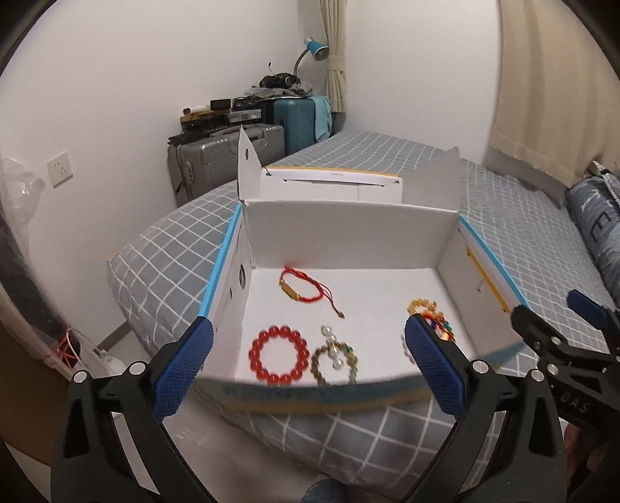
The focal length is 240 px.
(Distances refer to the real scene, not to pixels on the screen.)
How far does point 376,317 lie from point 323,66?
136.2 centimetres

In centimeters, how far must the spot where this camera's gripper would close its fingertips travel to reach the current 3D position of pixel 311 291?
21.8

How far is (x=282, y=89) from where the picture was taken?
3.052 ft

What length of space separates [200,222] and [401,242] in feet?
1.302

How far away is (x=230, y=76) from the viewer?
2.637 ft

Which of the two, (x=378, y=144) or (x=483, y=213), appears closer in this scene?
(x=483, y=213)

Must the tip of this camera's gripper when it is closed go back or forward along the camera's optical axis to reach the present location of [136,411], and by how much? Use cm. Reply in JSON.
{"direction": "back", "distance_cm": 8.7}

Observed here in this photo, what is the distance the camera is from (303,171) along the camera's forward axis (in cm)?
53.0

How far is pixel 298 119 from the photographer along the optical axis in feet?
3.160

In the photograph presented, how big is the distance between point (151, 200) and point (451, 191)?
964 mm

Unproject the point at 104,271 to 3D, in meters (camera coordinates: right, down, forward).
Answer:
(-0.793, 0.066, 0.668)

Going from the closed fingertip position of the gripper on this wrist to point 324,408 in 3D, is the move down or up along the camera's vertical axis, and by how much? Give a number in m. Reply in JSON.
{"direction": "down", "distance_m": 0.115}

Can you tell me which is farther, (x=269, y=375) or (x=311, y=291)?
(x=311, y=291)

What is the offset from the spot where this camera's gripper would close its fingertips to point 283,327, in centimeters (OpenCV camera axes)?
(-3.1, 5.6, 15.4)

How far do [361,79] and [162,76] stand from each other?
3.366 feet

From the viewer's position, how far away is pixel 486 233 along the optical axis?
1.782 ft

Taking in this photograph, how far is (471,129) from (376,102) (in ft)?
1.805

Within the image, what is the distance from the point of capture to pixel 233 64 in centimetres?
77.9

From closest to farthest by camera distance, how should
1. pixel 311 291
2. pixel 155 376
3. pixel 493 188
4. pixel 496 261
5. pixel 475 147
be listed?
pixel 155 376
pixel 496 261
pixel 311 291
pixel 493 188
pixel 475 147

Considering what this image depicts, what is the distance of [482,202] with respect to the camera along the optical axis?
723 mm

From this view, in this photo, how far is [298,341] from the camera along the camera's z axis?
0.272 metres

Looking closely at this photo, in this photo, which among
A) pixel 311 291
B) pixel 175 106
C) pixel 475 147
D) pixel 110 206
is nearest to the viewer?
pixel 311 291

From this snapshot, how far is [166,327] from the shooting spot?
296 millimetres

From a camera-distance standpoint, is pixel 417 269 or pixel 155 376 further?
pixel 417 269

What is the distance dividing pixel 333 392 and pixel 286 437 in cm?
12.6

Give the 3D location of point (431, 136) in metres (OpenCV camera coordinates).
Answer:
(0.668, -0.638, 1.056)

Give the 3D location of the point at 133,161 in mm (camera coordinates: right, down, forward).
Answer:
(-632, -334, 640)
